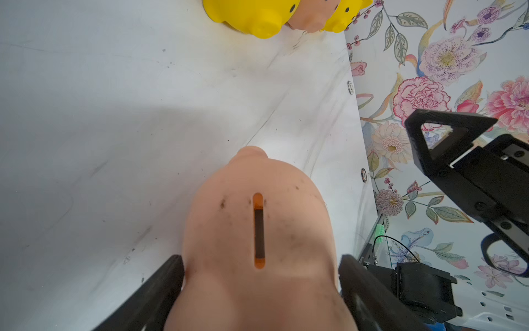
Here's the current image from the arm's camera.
> What vertical correction in the tool frame aligns the tool tip with the pink piggy bank at pixel (313,13)?
146 millimetres up.
> left/right + up/down from the tool axis to the yellow piggy bank at pixel (258,17)
4 millimetres to the left, 123 millimetres up.
> Left or right: which way must the jaws travel to line up with the pink piggy bank at pixel (313,13)?
Right.
> Quick check: fingertips to the yellow piggy bank at pixel (258,17), along the approach axis, how far?
157 millimetres.
